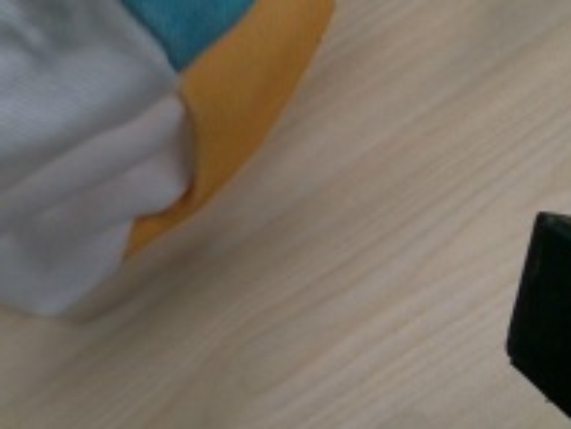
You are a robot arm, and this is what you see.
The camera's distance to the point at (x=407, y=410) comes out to nineteen centimetres.
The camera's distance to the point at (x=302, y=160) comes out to nineteen centimetres.
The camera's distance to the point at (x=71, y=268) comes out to sixteen centimetres.
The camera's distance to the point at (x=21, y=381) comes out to seventeen centimetres.
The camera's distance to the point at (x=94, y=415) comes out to seventeen centimetres.
